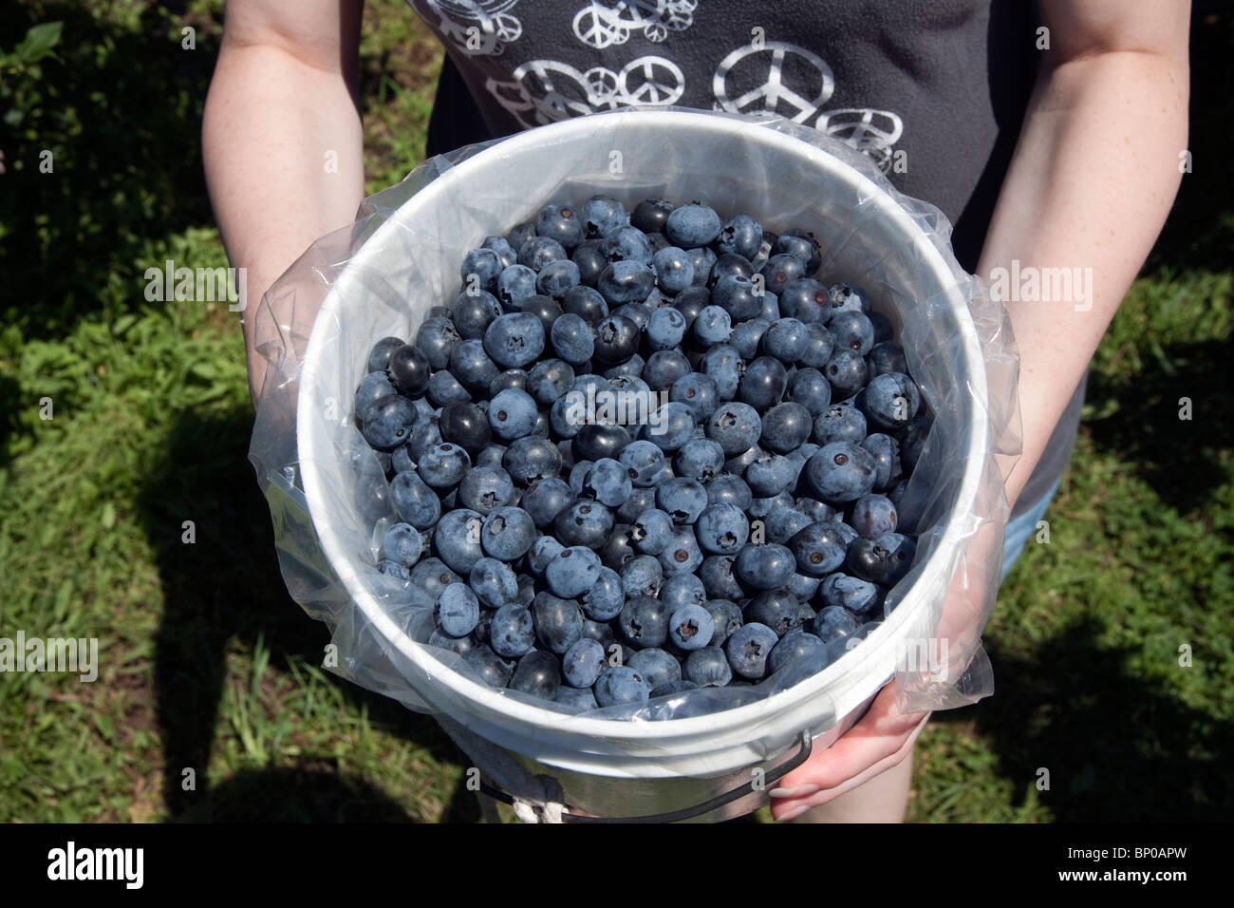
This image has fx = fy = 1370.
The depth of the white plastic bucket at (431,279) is 56 centimetres.
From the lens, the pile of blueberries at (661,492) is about 53 centimetres away.
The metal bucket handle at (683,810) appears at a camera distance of 52 centimetres.
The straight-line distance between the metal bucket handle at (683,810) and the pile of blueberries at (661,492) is 12 centimetres.
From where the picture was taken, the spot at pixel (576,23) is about 54 centimetres away.
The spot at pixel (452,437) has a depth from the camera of 53 centimetres.
